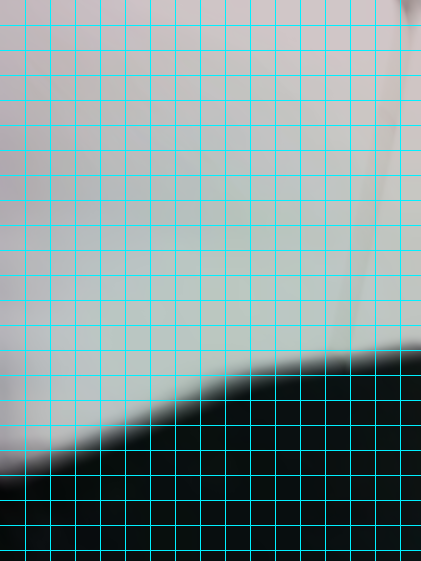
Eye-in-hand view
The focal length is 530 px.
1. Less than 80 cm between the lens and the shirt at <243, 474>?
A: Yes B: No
A: Yes
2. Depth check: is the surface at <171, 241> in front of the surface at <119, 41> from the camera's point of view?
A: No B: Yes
A: No
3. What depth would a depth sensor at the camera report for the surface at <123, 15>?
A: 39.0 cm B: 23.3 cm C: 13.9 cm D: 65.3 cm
B: 23.3 cm
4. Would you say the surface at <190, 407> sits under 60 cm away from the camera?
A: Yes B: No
A: Yes
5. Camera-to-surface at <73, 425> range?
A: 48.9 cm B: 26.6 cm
B: 26.6 cm
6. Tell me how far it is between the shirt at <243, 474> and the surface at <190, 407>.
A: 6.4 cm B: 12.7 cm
A: 6.4 cm
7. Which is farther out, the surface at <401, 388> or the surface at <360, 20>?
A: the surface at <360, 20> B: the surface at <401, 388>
B: the surface at <401, 388>
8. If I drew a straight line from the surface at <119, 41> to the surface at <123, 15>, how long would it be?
1.1 cm.
